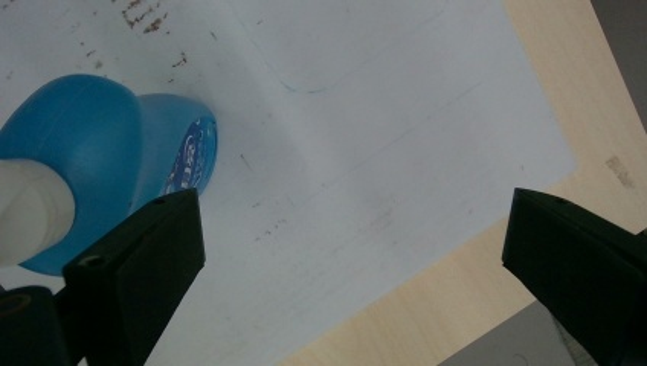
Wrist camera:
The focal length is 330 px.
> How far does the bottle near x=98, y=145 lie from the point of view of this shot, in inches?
5.1 in from the camera.
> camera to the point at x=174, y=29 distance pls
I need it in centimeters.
I'd say 26.9 cm.
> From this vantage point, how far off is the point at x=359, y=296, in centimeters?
That's 32.4 cm.
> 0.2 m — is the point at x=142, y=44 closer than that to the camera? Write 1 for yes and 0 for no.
0
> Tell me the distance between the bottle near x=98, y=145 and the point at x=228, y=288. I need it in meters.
0.214 m
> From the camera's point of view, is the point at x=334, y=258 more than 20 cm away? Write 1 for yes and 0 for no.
1
